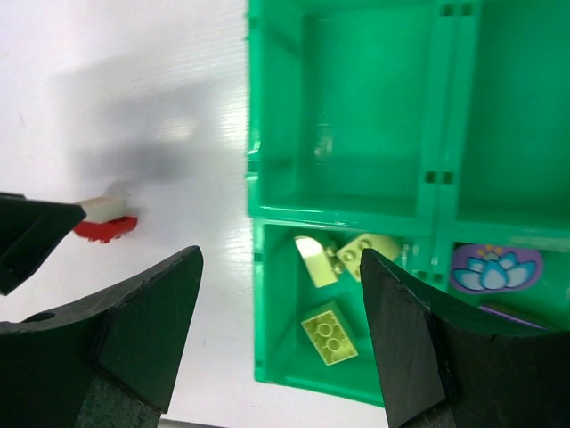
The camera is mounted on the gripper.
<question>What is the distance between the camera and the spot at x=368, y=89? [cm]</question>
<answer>27.2 centimeters</answer>
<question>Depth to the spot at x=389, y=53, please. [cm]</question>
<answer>26.2 centimeters</answer>
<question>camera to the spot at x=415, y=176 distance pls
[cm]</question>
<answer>27.1 centimeters</answer>
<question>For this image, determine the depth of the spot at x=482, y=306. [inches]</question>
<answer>10.5 inches</answer>
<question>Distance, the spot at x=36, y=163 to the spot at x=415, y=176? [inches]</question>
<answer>16.0 inches</answer>
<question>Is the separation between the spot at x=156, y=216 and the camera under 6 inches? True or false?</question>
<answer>false</answer>
